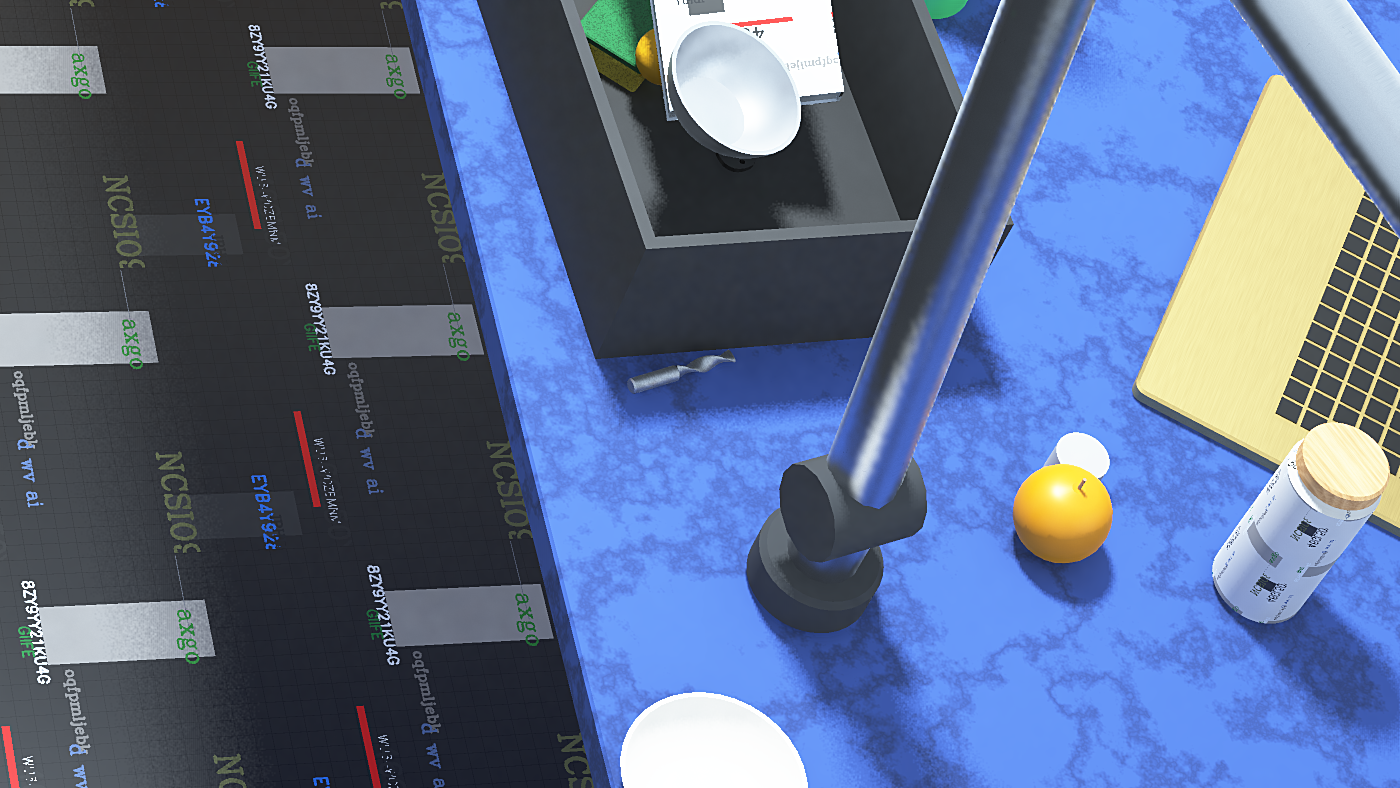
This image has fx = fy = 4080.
how far is the jar @ [1301, 523] from the bowl @ [732, 91] in real life
0.47 metres

Depth reading at pixel [810, 316]?
2.68 metres

depth of the bowl @ [732, 91]
2.70 metres

Checking: how far is pixel [716, 529] from my camera right now?
2.60 metres

